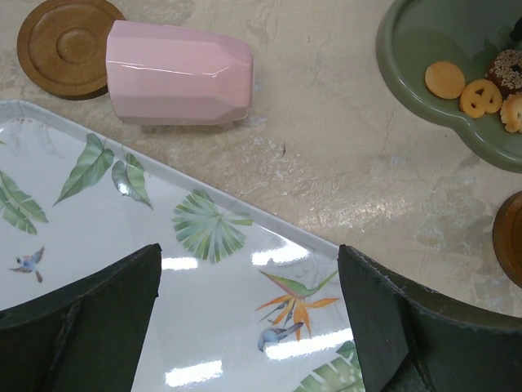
Across, is the pink faceted cup seen at (173, 75) bigger than 10 centimeters?
Nope
What's the z-distance of the pink faceted cup seen at (173, 75) from the camera?
Around 24 centimeters
If I'm looking through this camera, how far away is the leaf-patterned tray seen at (249, 314)?
Around 28 centimeters
What's your best estimate of how long the pink faceted cup seen at (173, 75) is?
Around 11 centimeters
Estimate the distance from the camera to the round brown wooden saucer seen at (508, 220).
Around 31 centimeters
